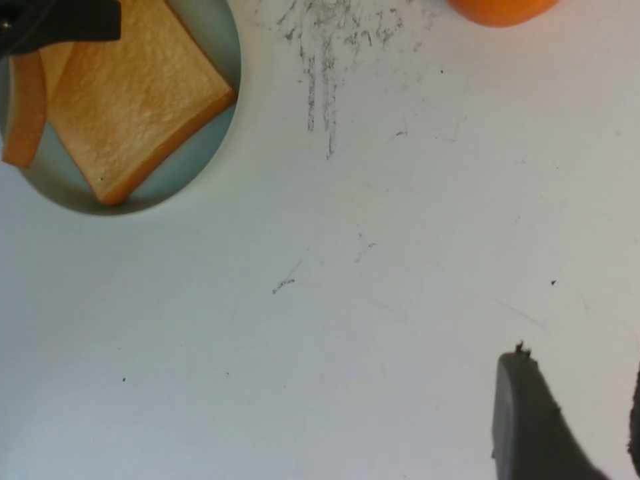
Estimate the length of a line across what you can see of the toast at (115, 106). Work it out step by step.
Physical size ~ 10.9 cm
Edges: (66, 150), (192, 38)
Size in pixels = sqrt((192 - 66)**2 + (150 - 38)**2) = 169 px
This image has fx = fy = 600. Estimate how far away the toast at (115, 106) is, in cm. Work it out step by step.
Distance from the camera = focal length * physical size / size in pixels = 600 * 10.9 / 169 = 38.7 cm
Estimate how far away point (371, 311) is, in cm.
37.5
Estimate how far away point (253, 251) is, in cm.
39.6
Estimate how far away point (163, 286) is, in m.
0.410
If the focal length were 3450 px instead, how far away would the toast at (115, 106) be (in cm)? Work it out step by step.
Distance from the camera = focal length * physical size / size in pixels = 3450 * 10.9 / 169 = 222.5 cm
